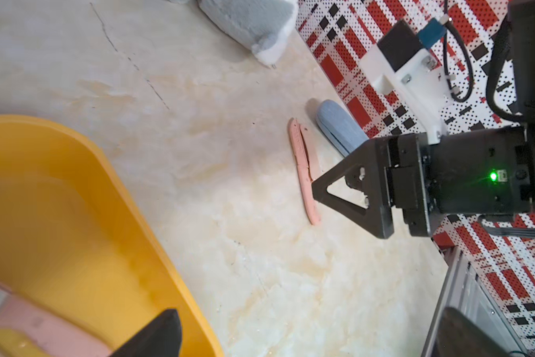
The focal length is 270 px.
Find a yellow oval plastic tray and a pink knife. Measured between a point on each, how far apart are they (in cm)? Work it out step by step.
Yellow oval plastic tray: at (30, 210), depth ≈ 20.8 cm
Pink knife: at (51, 329), depth ≈ 18.8 cm
Offset across the image ≈ 8.4 cm
Depth offset = 20.8 − 18.8 = 2.0 cm
Distance = √(offset across the image² + depth offset²) = √(8.4² + 2.0²) = 8.6 cm
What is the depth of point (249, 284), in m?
0.288
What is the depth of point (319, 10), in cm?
60.0
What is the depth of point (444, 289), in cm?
50.1
